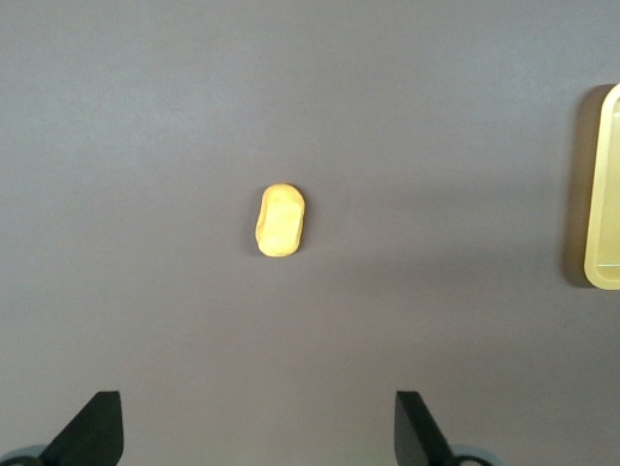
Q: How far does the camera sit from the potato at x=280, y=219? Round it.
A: I'd estimate 0.58 m.
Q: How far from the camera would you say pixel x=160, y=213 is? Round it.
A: It's 0.62 m away.
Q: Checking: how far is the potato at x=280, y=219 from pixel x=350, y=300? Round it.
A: Just about 0.16 m.
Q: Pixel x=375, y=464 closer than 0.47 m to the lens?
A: No
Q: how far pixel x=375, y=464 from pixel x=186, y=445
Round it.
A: It comes to 0.29 m.
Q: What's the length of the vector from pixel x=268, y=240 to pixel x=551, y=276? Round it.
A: roughly 0.39 m
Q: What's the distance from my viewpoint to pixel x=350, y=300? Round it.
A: Somewhere near 0.65 m.
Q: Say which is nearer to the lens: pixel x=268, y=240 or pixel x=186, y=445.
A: Pretty sure it's pixel x=268, y=240.
